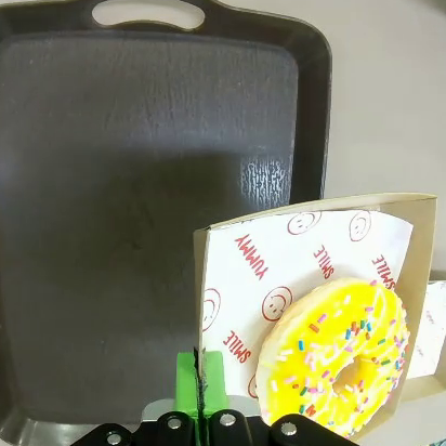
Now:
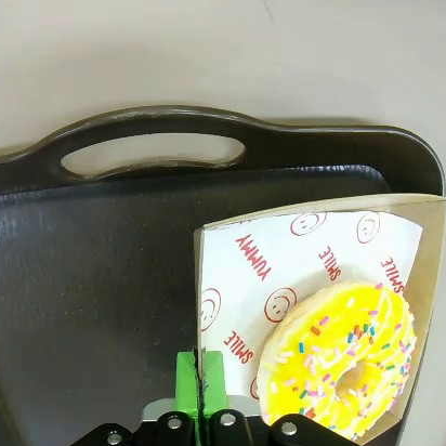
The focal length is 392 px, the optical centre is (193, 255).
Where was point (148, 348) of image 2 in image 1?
[121, 148]
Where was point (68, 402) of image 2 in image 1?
[48, 197]
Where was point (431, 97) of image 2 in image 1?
[328, 17]
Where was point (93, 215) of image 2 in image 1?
[102, 50]
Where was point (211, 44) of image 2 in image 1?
out of view
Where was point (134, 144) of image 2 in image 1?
[137, 11]
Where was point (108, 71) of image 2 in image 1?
out of view
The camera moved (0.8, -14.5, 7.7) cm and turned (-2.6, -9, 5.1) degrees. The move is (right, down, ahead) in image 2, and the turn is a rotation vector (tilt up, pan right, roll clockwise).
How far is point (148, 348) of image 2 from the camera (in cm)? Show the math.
Same point in image 1: (121, 148)
Lens distortion: small
Without the rotation = (121, 148) rotated by (2.6, 9, -5.1) degrees = (173, 135)
Shift in y = 135 - 348 = -213 px
Pixels from centre = 135 - 255 = -120 px
Depth = (focal length × move down - pixels from centre × move ahead) / shift = (392 × (-14.5) - (-120) × 7.7) / (-213) = (-5684 - (-924)) / (-213) = -4760 / (-213) = 22.3 cm
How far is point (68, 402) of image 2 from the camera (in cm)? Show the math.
Same point in image 1: (48, 197)
Lens distortion: too large to triangulate
Estimated depth ≈ 23.0 cm
